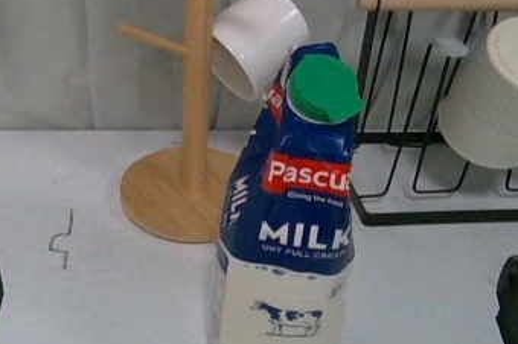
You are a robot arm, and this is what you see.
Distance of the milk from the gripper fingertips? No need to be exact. 19 centimeters
